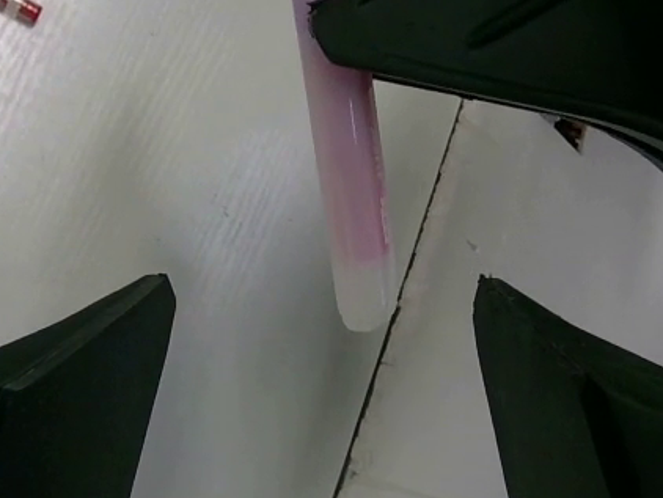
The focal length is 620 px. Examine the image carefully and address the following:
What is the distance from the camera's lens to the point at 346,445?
0.366 meters

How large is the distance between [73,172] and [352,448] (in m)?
0.218

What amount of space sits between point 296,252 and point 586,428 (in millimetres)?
273

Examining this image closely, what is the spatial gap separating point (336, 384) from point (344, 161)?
0.231m

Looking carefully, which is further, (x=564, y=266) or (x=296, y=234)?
(x=564, y=266)

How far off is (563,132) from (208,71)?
0.976 feet

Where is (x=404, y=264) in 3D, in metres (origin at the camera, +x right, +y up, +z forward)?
(0.046, -0.010, 0.390)

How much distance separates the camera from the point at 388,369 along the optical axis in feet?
1.249

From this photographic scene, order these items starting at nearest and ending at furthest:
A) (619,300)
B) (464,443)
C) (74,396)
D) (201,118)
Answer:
1. (74,396)
2. (201,118)
3. (464,443)
4. (619,300)

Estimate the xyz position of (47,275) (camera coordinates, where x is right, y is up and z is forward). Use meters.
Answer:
(-0.126, -0.012, 0.276)

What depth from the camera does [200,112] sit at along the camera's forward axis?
316mm

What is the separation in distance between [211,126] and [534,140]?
25.9 centimetres

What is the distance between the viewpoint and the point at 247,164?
1.085ft

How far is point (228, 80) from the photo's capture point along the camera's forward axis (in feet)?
1.066

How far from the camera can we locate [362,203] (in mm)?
158

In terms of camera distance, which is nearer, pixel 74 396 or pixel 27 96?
pixel 74 396

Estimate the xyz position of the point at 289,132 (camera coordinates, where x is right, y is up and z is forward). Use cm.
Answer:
(-2.3, 6.6, 34.5)

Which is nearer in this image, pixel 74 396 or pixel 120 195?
pixel 74 396

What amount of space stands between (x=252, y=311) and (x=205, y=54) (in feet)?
0.452

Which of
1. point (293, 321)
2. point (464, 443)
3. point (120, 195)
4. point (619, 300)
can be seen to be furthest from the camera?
point (619, 300)

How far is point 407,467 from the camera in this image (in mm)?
387

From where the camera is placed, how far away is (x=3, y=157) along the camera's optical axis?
26.6cm

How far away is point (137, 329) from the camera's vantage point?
129 millimetres
